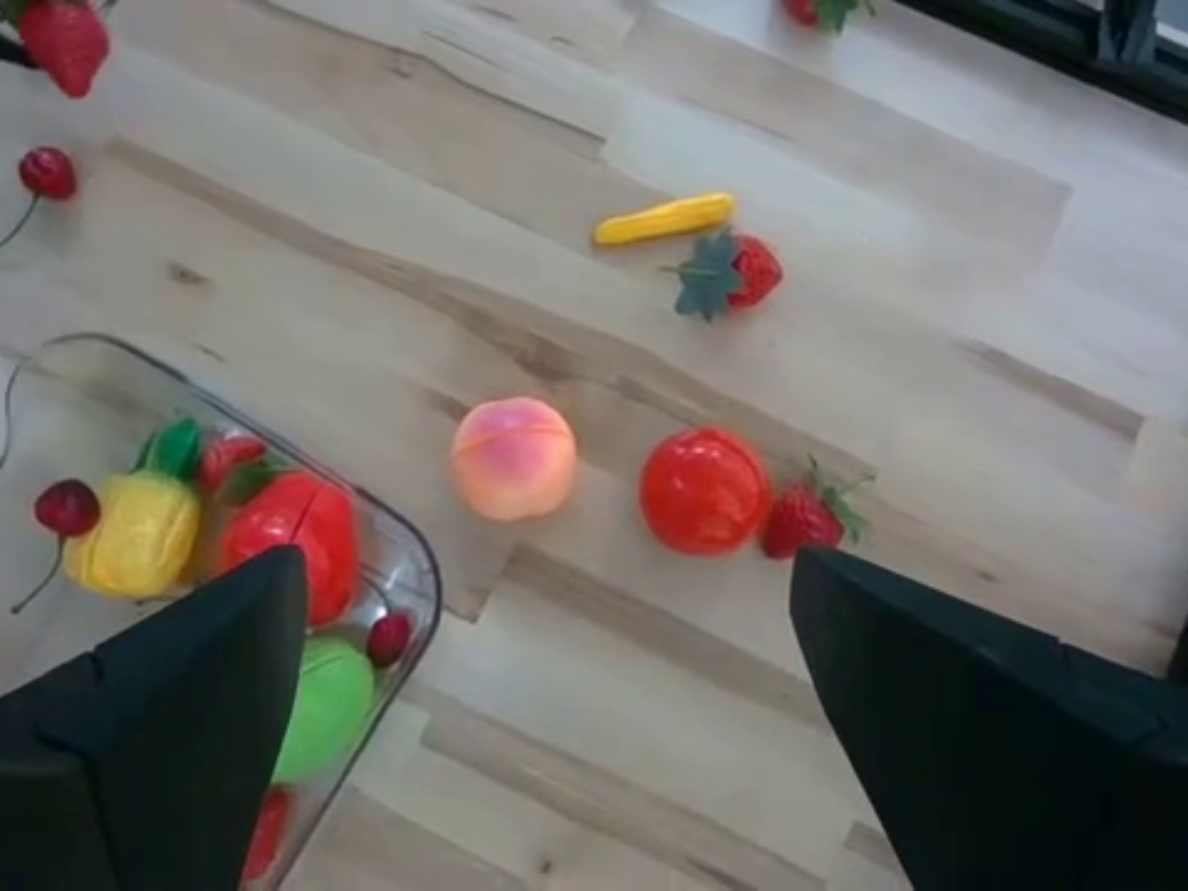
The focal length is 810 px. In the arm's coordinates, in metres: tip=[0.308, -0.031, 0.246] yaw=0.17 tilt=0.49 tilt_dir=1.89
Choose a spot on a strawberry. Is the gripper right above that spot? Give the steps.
Strawberry: pixel (810, 518)
Going straight down, the gripper lands at: (563, 554)
Error right in the picture ≈ 0.102 m
Error up in the picture ≈ 0.015 m
Picture right, in the arm's axes = (cos(yaw), sin(yaw)) = (cos(0.17), sin(0.17)) = (0.986, 0.169)
Picture up, in the arm's axes = (-sin(yaw), cos(yaw)) = (-0.169, 0.986)
Move = error right * picture right + error up * picture up = 0.102 * (0.986, 0.169) + 0.015 * (-0.169, 0.986) = (0.098, 0.032) m
New position = tip + move = (0.308, -0.031) + (0.098, 0.032) = (0.406, 0.001) m
Distance to move = sqrt(0.098^2 + 0.032^2) = 0.103 m
Lined up (within 0.02 m)? 0.103 >= 0.02, so no
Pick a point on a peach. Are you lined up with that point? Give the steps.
Peach: pixel (513, 449)
Going straight down, the gripper lands at: (563, 554)
Error right in the picture ≈ -0.020 m
Error up in the picture ≈ 0.043 m
Picture right, in the arm's axes = (cos(yaw), sin(yaw)) = (cos(0.17), sin(0.17)) = (0.986, 0.169)
Picture up, in the arm's axes = (-sin(yaw), cos(yaw)) = (-0.169, 0.986)
Move = error right * picture right + error up * picture up = -0.020 * (0.986, 0.169) + 0.043 * (-0.169, 0.986) = (-0.027, 0.039) m
New position = tip + move = (0.308, -0.031) + (-0.027, 0.039) = (0.281, 0.008) m
Distance to move = sqrt((-0.027)^2 + 0.039^2) = 0.047 m
Lined up (within 0.02 m)? 0.047 >= 0.02, so no
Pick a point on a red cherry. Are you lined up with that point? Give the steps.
Red cherry: pixel (392, 629)
Going straight down, the gripper lands at: (563, 554)
Error right in the picture ≈ -0.073 m
Error up in the picture ≈ -0.032 m
Picture right, in the arm's axes = (cos(yaw), sin(yaw)) = (cos(0.17), sin(0.17)) = (0.986, 0.169)
Picture up, in the arm's axes = (-sin(yaw), cos(yaw)) = (-0.169, 0.986)
Move = error right * picture right + error up * picture up = -0.073 * (0.986, 0.169) + (-0.032) * (-0.169, 0.986) = (-0.067, -0.044) m
New position = tip + move = (0.308, -0.031) + (-0.067, -0.044) = (0.241, -0.075) m
Distance to move = sqrt((-0.067)^2 + (-0.044)^2) = 0.080 m
Lined up (within 0.02 m)? 0.080 >= 0.02, so no
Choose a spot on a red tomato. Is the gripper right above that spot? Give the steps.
Red tomato: pixel (706, 478)
Going straight down, the gripper lands at: (563, 554)
Error right in the picture ≈ 0.058 m
Error up in the picture ≈ 0.031 m
Picture right, in the arm's axes = (cos(yaw), sin(yaw)) = (cos(0.17), sin(0.17)) = (0.986, 0.169)
Picture up, in the arm's axes = (-sin(yaw), cos(yaw)) = (-0.169, 0.986)
Move = error right * picture right + error up * picture up = 0.058 * (0.986, 0.169) + 0.031 * (-0.169, 0.986) = (0.052, 0.040) m
New position = tip + move = (0.308, -0.031) + (0.052, 0.040) = (0.360, 0.009) m
Distance to move = sqrt(0.052^2 + 0.040^2) = 0.066 m
Lined up (within 0.02 m)? 0.066 >= 0.02, so no
